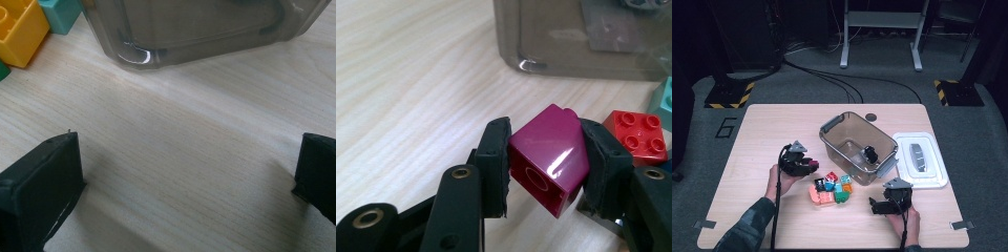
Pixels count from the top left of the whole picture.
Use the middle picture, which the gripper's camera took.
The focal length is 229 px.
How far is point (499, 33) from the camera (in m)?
0.14
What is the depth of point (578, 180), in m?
0.09
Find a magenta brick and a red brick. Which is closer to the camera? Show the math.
Magenta brick: pixel (548, 158), depth ≈ 8.9 cm
Red brick: pixel (633, 131), depth ≈ 14.4 cm
Depths: 8.9 < 14.4
Answer: magenta brick
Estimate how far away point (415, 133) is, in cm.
15.1
